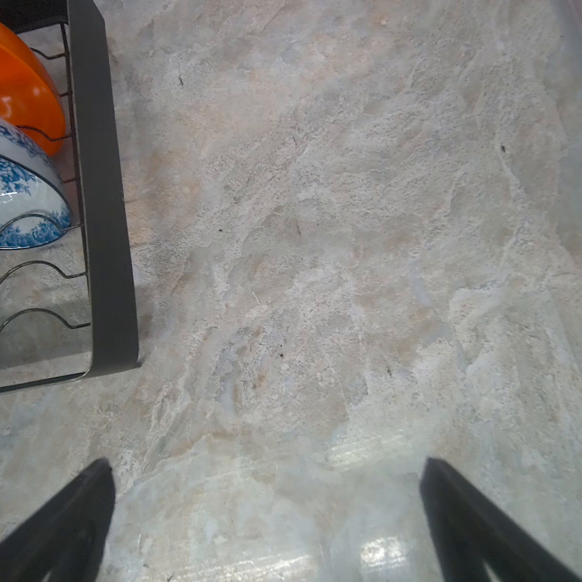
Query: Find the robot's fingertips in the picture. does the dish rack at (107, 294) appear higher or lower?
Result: Higher.
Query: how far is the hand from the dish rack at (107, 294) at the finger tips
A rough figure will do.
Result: About 7 inches.
